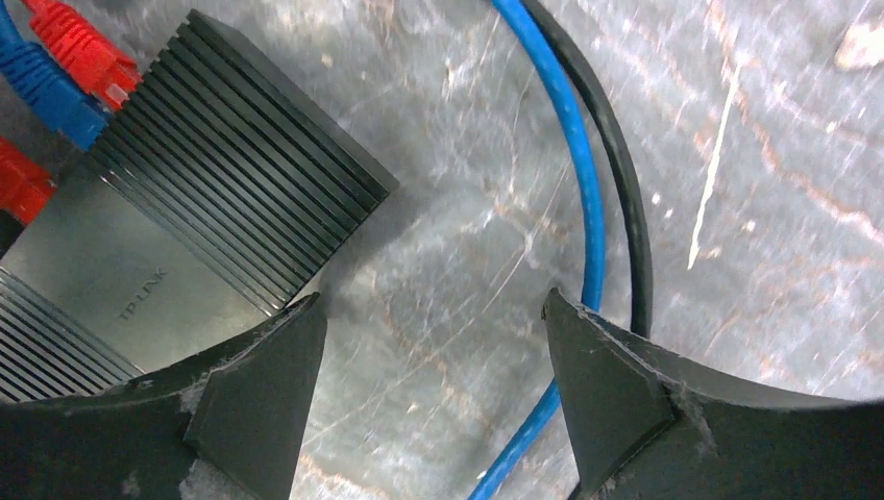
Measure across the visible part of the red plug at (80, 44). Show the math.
Actual size ≈ 1.3 cm
Edges: (61, 66), (94, 28)
Size in the image = sqrt((94 - 61)^2 + (66 - 28)^2) = 50 px
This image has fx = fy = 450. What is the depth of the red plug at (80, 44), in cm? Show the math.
Depth = focal length * actual size / size in the image = 450 * 1.3 / 50 = 11.7 cm
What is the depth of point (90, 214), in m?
0.12
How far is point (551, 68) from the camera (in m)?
0.13
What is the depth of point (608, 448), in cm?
9.7
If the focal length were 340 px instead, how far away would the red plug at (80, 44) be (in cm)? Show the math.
Depth = focal length * actual size / size in the image = 340 * 1.3 / 50 = 8.8 cm
